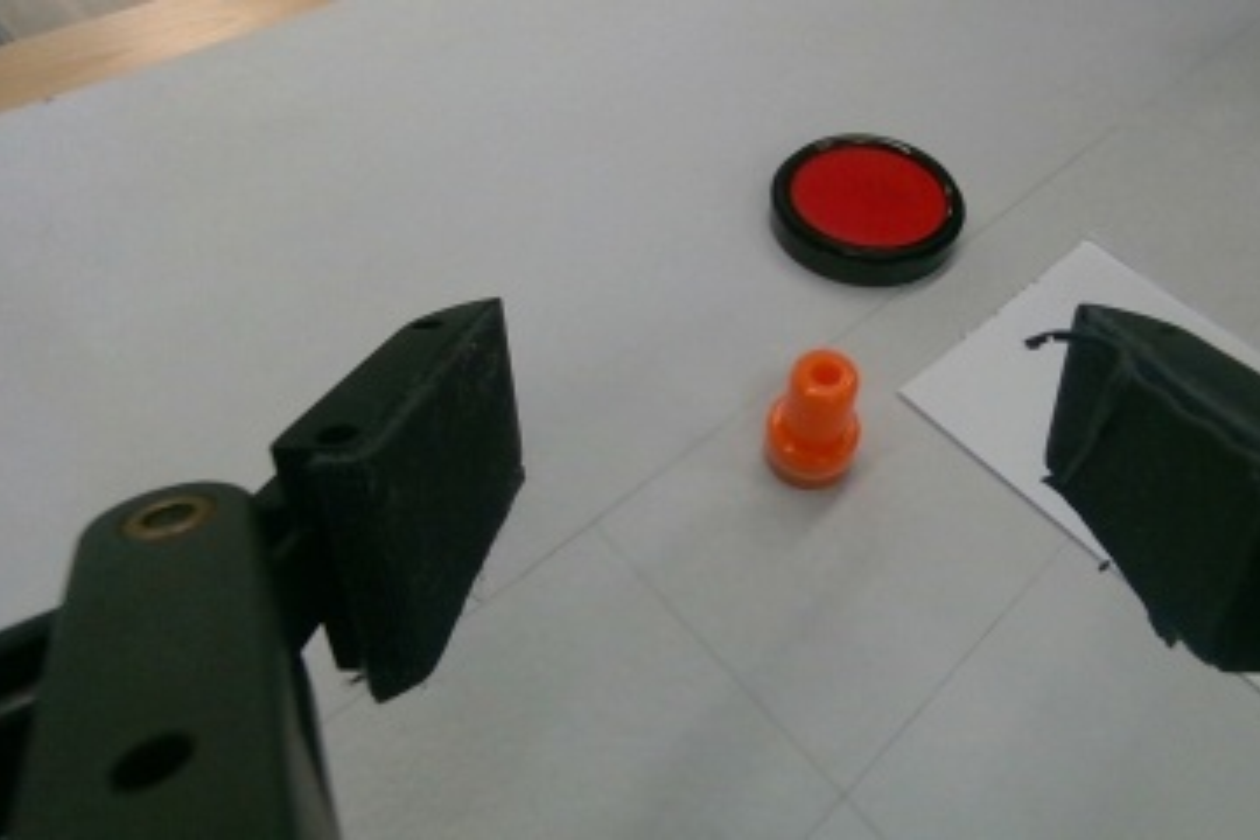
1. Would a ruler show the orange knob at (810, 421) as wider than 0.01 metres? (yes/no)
yes
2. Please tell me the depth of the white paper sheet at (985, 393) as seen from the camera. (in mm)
about 235 millimetres
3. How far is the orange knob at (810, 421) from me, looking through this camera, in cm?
about 19.6 centimetres
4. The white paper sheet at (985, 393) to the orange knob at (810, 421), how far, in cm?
about 7.1 centimetres
